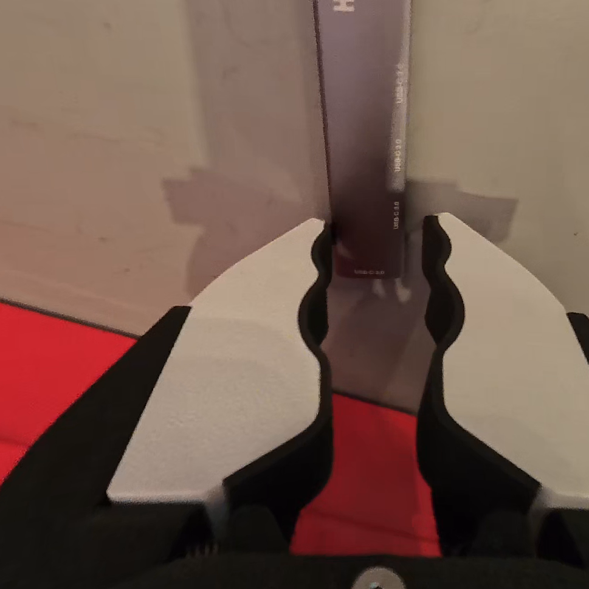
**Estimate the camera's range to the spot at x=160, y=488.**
around 2.7 inches

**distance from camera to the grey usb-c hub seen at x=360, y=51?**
around 4.0 inches

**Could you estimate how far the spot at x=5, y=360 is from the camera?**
around 7.4 inches

